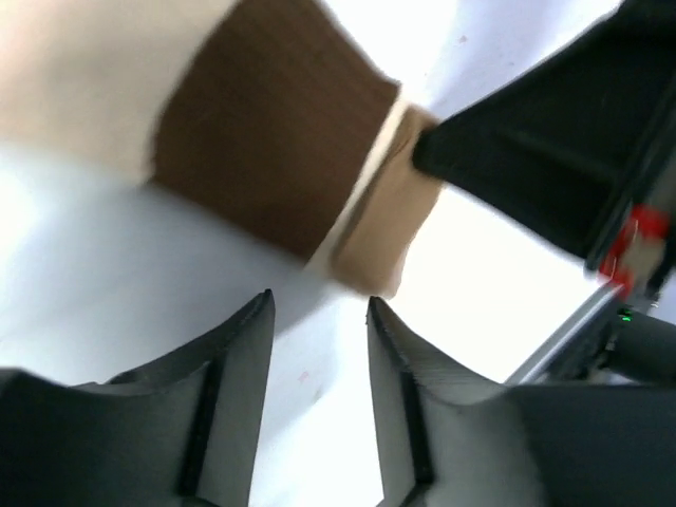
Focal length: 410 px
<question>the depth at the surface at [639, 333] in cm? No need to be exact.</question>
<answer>In camera coordinates, the surface at [639, 333] has a depth of 36 centimetres.</answer>
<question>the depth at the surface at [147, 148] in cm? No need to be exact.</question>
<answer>In camera coordinates, the surface at [147, 148] has a depth of 12 centimetres.</answer>
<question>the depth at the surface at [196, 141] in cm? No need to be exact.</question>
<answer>In camera coordinates, the surface at [196, 141] has a depth of 12 centimetres.</answer>
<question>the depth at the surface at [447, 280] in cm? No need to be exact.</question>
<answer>In camera coordinates, the surface at [447, 280] has a depth of 22 centimetres.</answer>
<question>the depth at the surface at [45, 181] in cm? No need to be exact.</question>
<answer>In camera coordinates, the surface at [45, 181] has a depth of 11 centimetres.</answer>
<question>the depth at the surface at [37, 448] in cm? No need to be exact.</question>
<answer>In camera coordinates, the surface at [37, 448] has a depth of 4 centimetres.</answer>
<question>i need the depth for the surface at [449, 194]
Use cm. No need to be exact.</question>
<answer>The depth of the surface at [449, 194] is 20 centimetres.</answer>
